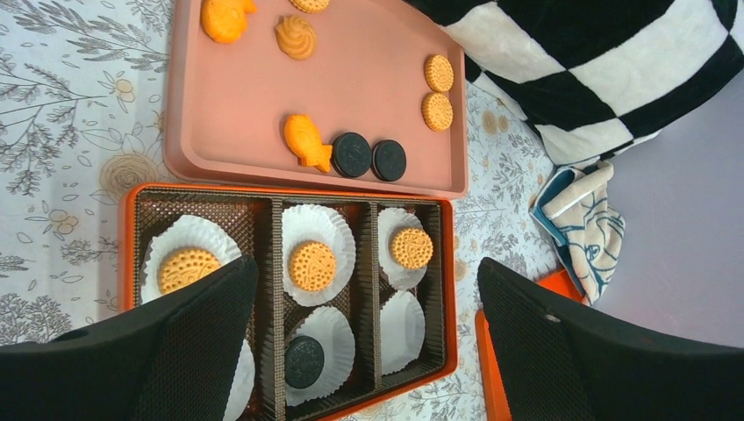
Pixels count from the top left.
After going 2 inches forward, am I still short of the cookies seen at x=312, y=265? yes
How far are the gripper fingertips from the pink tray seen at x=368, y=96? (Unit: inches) 12.1 inches
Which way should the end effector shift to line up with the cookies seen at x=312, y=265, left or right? left
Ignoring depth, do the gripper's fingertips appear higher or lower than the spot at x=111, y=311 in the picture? higher
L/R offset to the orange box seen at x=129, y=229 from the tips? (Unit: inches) left 6.1 inches
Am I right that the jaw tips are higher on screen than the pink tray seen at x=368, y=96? no
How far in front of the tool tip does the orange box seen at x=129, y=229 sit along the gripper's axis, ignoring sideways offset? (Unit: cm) 6.6 centimeters
